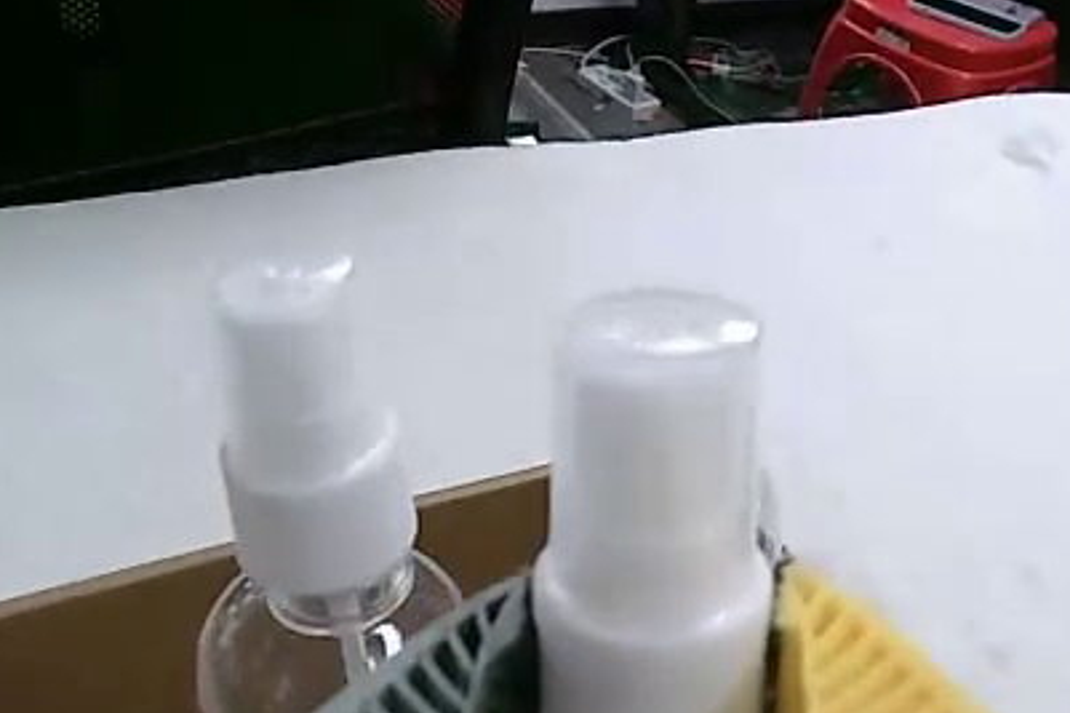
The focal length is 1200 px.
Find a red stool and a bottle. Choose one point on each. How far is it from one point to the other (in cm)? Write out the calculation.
Red stool: pixel (951, 41), depth ≈ 151.1 cm
Bottle: pixel (262, 676), depth ≈ 16.6 cm
Gap in the image plane ≈ 59.9 cm
Depth gap = 151.1 − 16.6 = 134.5 cm
Distance = √(gap in the image plane² + depth gap²) = √(59.9² + 134.5²) = 147.2 cm
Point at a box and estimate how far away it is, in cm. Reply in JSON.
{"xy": [54, 690], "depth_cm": 23.0}
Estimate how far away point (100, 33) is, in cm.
51.8
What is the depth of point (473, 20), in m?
0.649
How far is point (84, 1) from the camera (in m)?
0.505
